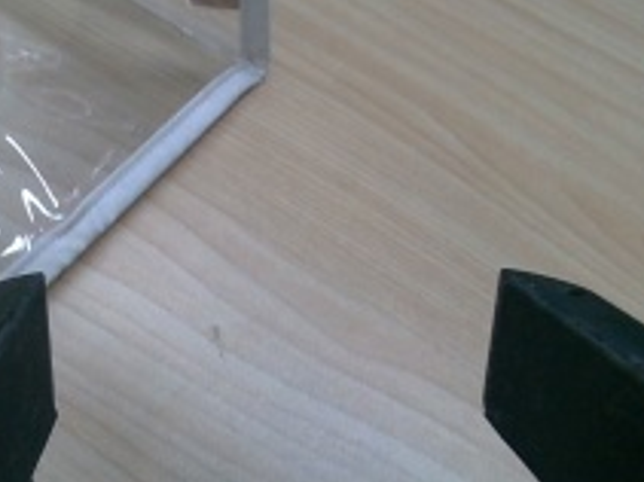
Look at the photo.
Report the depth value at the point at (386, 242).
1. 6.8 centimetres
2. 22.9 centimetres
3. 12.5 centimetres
2

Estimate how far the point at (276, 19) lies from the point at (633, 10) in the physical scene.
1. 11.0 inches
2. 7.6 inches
2

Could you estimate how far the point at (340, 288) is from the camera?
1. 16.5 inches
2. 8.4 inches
2

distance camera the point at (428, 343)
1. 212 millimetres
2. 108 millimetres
1

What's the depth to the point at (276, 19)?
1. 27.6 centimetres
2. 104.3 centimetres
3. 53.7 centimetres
1

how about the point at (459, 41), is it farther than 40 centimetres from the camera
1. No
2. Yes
1

